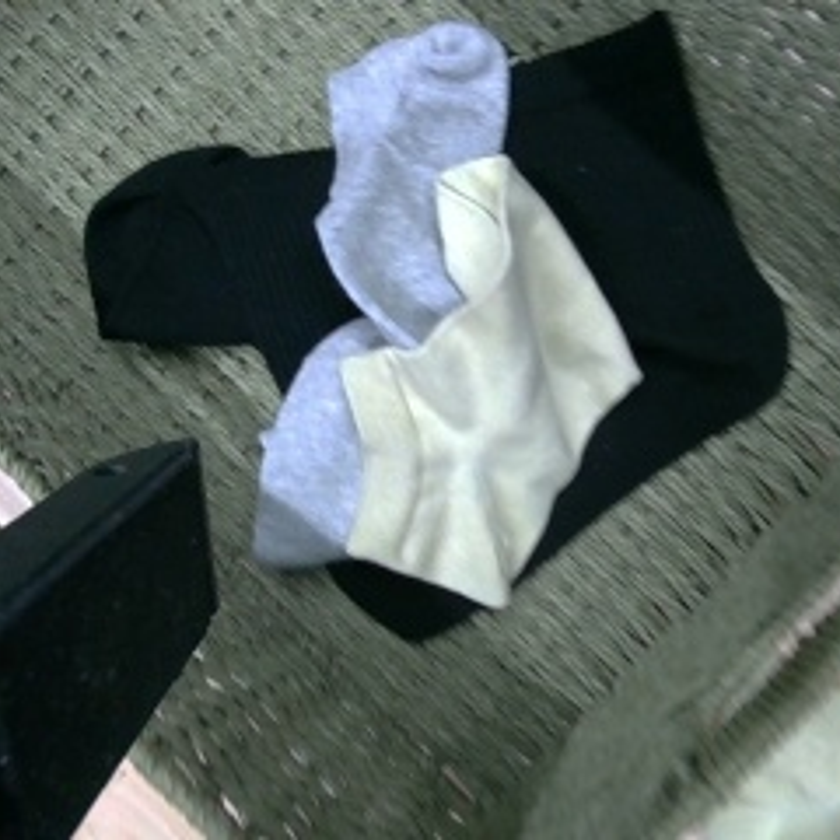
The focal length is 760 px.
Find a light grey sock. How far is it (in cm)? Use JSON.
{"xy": [309, 446], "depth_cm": 25.1}
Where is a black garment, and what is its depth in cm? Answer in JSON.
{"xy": [232, 285], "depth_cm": 27.5}
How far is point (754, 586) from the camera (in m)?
0.234
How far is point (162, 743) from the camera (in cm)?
17.1
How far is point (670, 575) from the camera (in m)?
0.269
